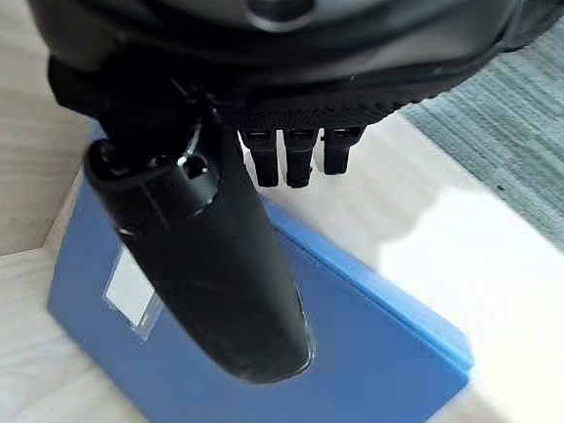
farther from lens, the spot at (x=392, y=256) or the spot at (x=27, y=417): the spot at (x=27, y=417)
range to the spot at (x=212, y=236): 2.5 in
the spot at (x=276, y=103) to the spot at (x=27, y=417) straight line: 14.3 in
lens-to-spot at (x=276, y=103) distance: 2.4 in
